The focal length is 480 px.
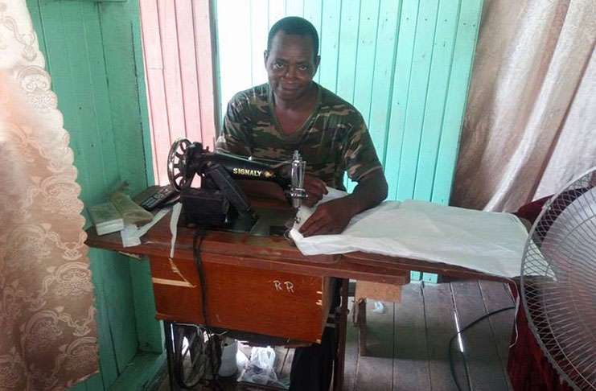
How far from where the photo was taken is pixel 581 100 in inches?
90.6

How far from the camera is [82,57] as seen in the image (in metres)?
1.35

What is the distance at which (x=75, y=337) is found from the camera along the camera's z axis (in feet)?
3.86

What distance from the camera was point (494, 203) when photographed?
2637 millimetres

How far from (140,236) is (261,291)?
0.35m

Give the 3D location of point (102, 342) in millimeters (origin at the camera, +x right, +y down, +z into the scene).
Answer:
(-669, 502, 1632)

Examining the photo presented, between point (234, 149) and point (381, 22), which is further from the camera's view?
point (381, 22)

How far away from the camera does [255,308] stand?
1.31 metres

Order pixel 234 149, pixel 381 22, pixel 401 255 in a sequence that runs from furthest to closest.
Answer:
pixel 381 22 → pixel 234 149 → pixel 401 255

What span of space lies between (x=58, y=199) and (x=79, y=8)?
61 centimetres

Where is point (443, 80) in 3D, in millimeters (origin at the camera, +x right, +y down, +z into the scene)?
(686, -540, 2248)

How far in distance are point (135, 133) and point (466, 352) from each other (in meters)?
1.71

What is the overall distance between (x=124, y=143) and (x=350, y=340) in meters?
1.36

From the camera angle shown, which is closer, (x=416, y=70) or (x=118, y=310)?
(x=118, y=310)

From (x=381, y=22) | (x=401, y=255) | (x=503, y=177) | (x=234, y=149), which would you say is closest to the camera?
(x=401, y=255)

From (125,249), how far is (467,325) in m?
1.79

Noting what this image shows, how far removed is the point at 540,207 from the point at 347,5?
123 centimetres

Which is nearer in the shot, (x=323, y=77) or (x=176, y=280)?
(x=176, y=280)

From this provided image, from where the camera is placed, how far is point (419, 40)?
2221 millimetres

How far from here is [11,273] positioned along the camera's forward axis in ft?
3.32

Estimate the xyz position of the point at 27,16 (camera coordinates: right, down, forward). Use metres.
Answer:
(-0.50, -0.33, 0.89)

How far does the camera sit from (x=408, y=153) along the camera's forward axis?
2414 mm

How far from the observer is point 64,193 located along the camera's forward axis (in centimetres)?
104
